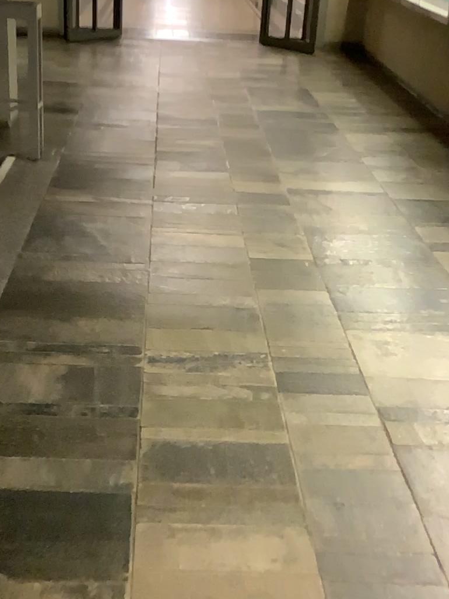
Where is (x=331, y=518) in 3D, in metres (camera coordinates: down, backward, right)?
(0.58, -2.48, 0.28)

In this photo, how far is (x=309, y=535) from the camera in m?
2.40

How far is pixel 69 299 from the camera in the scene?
368cm

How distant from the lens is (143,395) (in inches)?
118

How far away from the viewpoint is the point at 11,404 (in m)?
2.90

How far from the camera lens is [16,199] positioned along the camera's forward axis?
15.8 feet

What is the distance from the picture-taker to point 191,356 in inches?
129

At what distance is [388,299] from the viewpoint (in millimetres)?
3884

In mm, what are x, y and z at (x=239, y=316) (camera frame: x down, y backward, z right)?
(68, -3618, 59)

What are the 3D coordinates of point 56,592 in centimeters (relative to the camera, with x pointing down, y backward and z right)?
(68, -214, -39)

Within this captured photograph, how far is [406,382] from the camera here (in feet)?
10.6

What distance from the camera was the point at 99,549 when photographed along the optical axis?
2.30 meters
